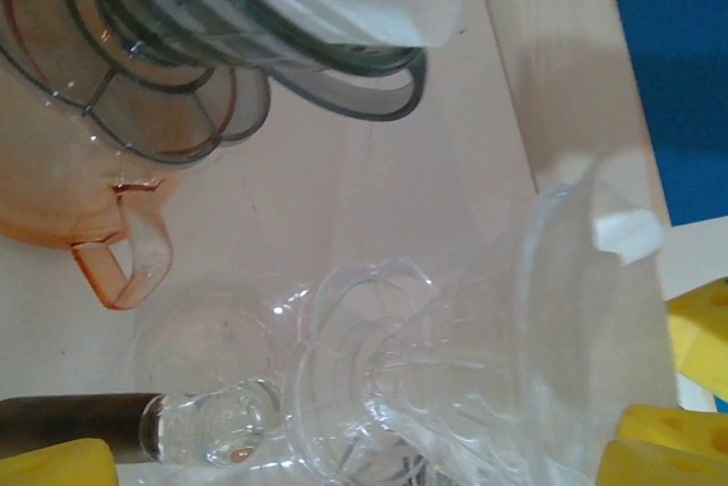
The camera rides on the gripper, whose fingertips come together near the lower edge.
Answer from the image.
- State the lateral offset of the dark handle at (x=23, y=425) with respect to the gripper tips.
- left 4.0 inches
